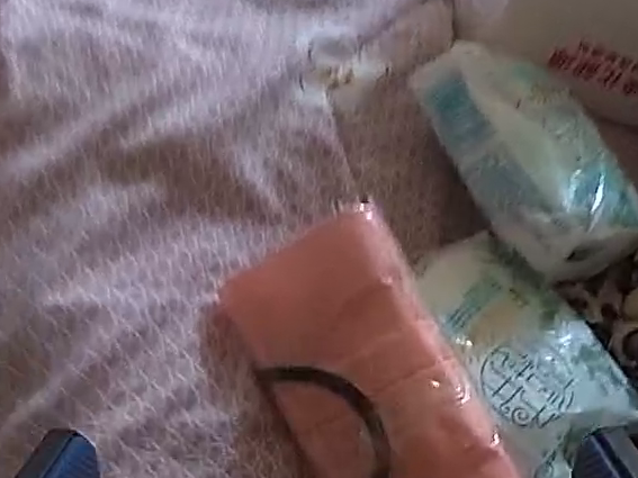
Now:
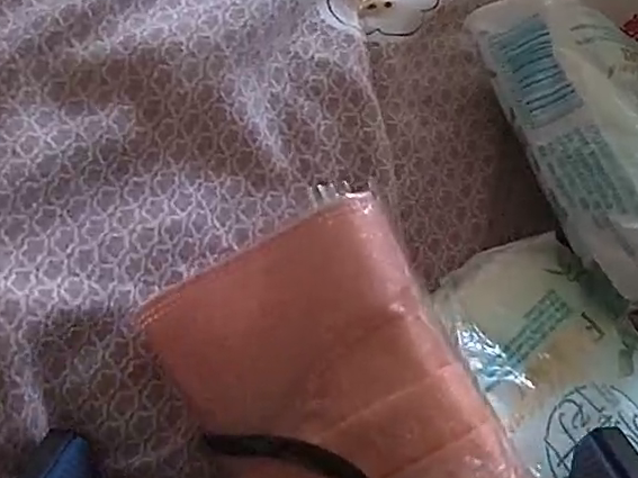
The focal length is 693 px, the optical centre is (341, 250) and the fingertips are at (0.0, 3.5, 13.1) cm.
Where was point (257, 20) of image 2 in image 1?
[245, 107]
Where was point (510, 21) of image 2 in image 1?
[436, 78]
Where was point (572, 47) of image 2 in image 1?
[485, 90]
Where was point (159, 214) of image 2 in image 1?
[191, 246]
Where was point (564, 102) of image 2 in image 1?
[481, 133]
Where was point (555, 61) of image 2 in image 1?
[472, 103]
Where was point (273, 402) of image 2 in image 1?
[304, 343]
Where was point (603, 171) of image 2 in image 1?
[512, 179]
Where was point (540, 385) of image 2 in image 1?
[477, 342]
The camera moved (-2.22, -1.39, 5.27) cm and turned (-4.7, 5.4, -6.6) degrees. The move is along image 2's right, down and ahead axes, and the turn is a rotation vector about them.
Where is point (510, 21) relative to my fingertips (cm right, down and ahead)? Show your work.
In image 1: (436, 78)
Lens distortion: large, but it has little effect on this depth
With the camera's turn undone = (436, 78) rotated by (4.7, -5.4, 6.6) degrees = (394, 27)
Parallax in x = 394 - 510 = -116 px
Pixels from centre = 394 - 341 = 53 px
Depth = (focal length × move right - pixels from centre × move ahead) / parallax = (693 × (-2.22) - 53 × 5.27) / (-116) = (-1538.46 - 279.31) / (-116) = -1817.77 / (-116) = 15.7 cm
Right of the camera ≈ 4.1 cm
Down from the camera ≈ -5.5 cm
Offset = (right, down, depth) - fingertips = (4.1, -5.5, 15.7) - (0.0, 3.5, 13.1) = (4.1, -9.0, 2.6) cm
Between the fingers? no
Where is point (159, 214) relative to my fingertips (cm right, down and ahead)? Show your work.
In image 1: (191, 246)
Lens distortion: small
With the camera's turn undone = (191, 246) rotated by (4.7, -5.4, 6.6) degrees = (125, 167)
Parallax in y = 167 - 214 = -47 px
Pixels from centre = 167 - 250 = -83 px
Depth = (focal length × move down - pixels from centre × move ahead) / parallax = (693 × (-1.39) - (-83) × 5.27) / (-47) = (-963.27 - (-437.41)) / (-47) = -525.86 / (-47) = 11.2 cm
Right of the camera = (x - centre x) × depth / focal length = (159 - 341) × 11.2 / 693 = -2.9 cm
Down from the camera = (y - centre y) × depth / focal length = (214 - 250) × 11.2 / 693 = -0.6 cm
Offset = (right, down, depth) - fingertips = (-2.9, -0.6, 11.2) - (0.0, 3.5, 13.1) = (-2.9, -4.1, -1.9) cm
Between the fingers? no
